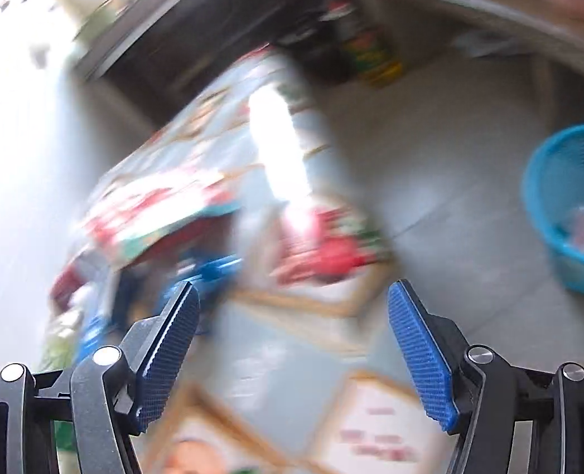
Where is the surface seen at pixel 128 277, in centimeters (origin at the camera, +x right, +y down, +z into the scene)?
(-19.5, 5.2, 37.8)

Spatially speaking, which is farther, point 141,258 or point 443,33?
point 443,33

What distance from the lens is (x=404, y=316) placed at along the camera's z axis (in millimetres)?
99

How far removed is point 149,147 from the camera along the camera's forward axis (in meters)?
0.674

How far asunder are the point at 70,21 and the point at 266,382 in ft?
5.689

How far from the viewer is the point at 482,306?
570 millimetres

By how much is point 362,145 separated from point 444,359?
3.258ft

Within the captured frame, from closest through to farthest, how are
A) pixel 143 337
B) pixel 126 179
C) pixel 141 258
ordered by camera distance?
pixel 143 337 → pixel 141 258 → pixel 126 179

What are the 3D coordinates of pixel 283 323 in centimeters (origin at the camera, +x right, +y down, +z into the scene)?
(-0.5, 5.6, 21.6)

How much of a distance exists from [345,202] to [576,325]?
517 millimetres

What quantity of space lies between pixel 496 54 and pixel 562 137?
24.96 inches

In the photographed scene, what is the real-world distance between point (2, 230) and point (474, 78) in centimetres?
129.7

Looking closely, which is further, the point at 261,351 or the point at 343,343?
the point at 261,351

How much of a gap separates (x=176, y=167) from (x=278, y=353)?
38.1cm

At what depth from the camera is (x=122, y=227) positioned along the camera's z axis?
309 millimetres

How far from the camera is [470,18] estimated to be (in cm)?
52.8

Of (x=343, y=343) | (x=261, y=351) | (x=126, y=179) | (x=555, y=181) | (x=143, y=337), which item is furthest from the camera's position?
(x=126, y=179)

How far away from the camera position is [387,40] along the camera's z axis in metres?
0.967

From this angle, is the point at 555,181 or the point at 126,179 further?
the point at 126,179

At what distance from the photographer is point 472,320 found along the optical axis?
56.9 centimetres

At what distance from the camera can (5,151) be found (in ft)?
1.986

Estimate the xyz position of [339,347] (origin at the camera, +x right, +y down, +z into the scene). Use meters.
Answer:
(0.026, 0.062, 0.185)

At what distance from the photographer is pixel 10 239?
0.543m
